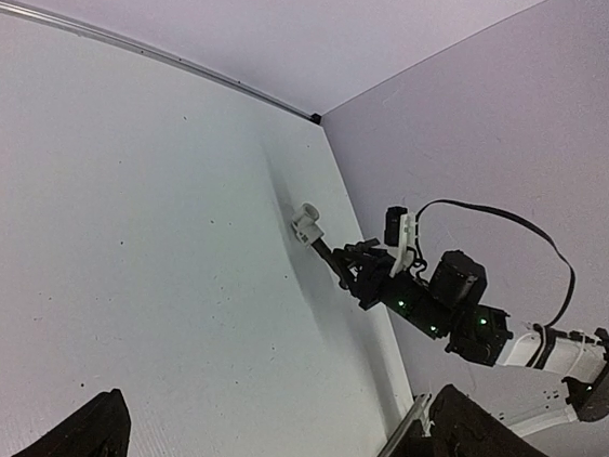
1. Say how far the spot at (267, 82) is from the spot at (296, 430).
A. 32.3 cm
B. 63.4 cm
B. 63.4 cm
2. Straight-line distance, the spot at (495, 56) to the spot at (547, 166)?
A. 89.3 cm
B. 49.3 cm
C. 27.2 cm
C. 27.2 cm
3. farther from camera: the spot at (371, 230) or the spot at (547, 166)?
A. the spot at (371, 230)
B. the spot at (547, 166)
A. the spot at (371, 230)
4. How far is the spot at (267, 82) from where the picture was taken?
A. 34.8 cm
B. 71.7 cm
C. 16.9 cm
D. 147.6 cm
B. 71.7 cm
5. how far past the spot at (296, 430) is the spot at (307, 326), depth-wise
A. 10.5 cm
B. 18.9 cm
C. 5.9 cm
A. 10.5 cm
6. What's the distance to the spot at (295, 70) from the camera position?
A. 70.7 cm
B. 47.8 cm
A. 70.7 cm
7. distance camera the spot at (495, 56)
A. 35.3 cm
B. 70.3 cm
B. 70.3 cm
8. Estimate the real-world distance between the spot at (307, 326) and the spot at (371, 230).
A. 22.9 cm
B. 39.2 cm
B. 39.2 cm
